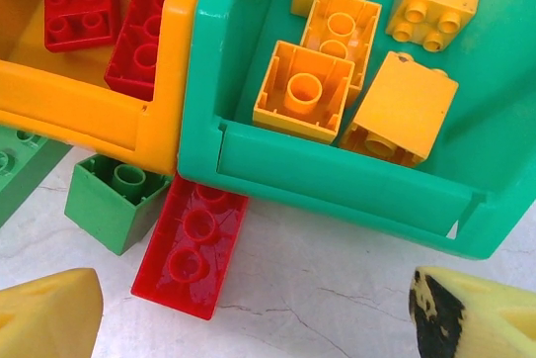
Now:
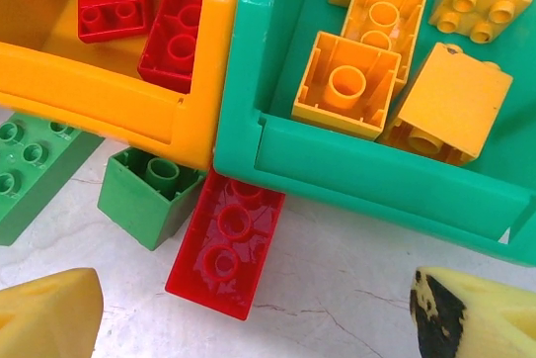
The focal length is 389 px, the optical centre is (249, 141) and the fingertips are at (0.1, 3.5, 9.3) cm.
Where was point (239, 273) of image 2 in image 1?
[205, 275]
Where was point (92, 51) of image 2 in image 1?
[58, 61]
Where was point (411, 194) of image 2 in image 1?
[365, 194]
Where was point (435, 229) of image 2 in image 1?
[389, 227]
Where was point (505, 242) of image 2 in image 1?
[453, 237]
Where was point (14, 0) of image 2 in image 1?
out of view
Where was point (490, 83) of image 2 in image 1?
[437, 89]
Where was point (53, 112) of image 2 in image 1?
[19, 120]
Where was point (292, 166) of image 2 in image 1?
[253, 170]
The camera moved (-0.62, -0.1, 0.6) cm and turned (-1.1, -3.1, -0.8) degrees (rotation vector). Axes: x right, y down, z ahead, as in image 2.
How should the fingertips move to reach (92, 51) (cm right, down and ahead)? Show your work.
Same point in image 1: (58, 61)
Lens distortion: small
With the camera's turn undone = (58, 61) rotated by (1.1, 3.1, 0.8) degrees = (84, 53)
Disparity in x = 84 - 92 = -8 px, too small to triangulate
Depth ≈ 19.5 cm
Right of the camera = (x - centre x) × depth / focal length = (92 - 249) × 19.5 / 389 = -7.9 cm
Down from the camera = (y - centre y) × depth / focal length = (51 - 141) × 19.5 / 389 = -4.5 cm
Offset = (right, down, depth) - fingertips = (-7.9, -4.5, 19.5) - (0.1, 3.5, 9.3) = (-8.0, -8.0, 10.2) cm
Is that point where the fingertips would close? no
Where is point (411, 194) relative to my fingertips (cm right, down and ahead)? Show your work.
Same point in image 1: (365, 194)
Lens distortion: small
With the camera's turn undone = (365, 194) rotated by (1.1, 3.1, 0.8) degrees = (387, 189)
Disparity in x = 387 - 411 = -24 px
Pixels from centre = 387 - 249 = 138 px
Depth = (focal length × move right - pixels from centre × move ahead) / disparity = (389 × (-0.62) - 138 × 0.6) / (-24) = (-241.18 - 82.8) / (-24) = -323.98 / (-24) = 13.5 cm
Right of the camera = (x - centre x) × depth / focal length = (411 - 249) × 13.5 / 389 = 5.6 cm
Down from the camera = (y - centre y) × depth / focal length = (194 - 141) × 13.5 / 389 = 1.8 cm
Offset = (right, down, depth) - fingertips = (5.6, 1.8, 13.5) - (0.1, 3.5, 9.3) = (5.5, -1.7, 4.2) cm
Is that point where the fingertips would close? no
